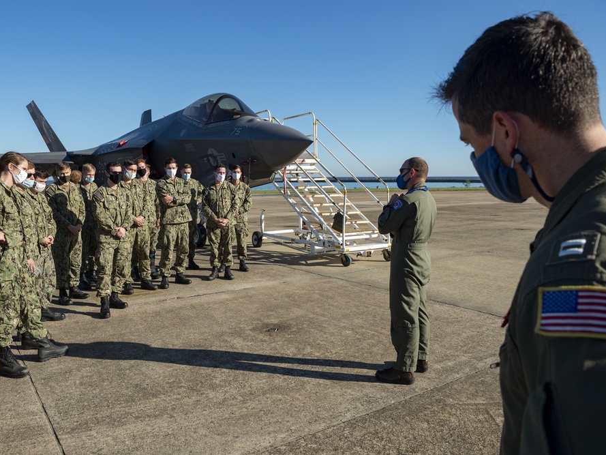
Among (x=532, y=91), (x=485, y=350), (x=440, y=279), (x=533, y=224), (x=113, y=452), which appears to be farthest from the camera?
(x=533, y=224)

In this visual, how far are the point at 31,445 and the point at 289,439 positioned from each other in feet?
5.42

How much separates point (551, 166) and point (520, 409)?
23.2 inches

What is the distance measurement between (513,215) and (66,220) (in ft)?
55.2

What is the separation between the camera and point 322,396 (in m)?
3.51

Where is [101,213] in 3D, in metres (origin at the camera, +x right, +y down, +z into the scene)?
(-2.69, -0.18, 5.96)

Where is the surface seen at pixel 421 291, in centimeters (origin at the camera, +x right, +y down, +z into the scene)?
(103, 56, 389)

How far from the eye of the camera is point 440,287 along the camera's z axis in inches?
268

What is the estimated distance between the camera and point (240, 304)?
6.02 meters

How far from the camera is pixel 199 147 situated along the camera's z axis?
381 inches

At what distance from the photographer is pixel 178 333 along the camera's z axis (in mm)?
4952

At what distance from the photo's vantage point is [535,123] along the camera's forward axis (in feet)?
3.49

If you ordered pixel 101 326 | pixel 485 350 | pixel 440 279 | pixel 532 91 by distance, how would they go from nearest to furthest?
pixel 532 91, pixel 485 350, pixel 101 326, pixel 440 279

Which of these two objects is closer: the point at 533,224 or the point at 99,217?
the point at 99,217

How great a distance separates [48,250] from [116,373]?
2133mm

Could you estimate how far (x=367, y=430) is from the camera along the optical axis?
2.98m

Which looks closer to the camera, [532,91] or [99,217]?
[532,91]

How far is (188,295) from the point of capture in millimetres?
6612

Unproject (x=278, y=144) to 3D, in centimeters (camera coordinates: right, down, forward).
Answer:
(-47, -159, 853)

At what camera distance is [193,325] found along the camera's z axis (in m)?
5.21

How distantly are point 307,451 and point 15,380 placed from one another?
2.77 meters

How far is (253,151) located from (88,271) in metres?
3.74

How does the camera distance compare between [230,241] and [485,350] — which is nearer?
[485,350]
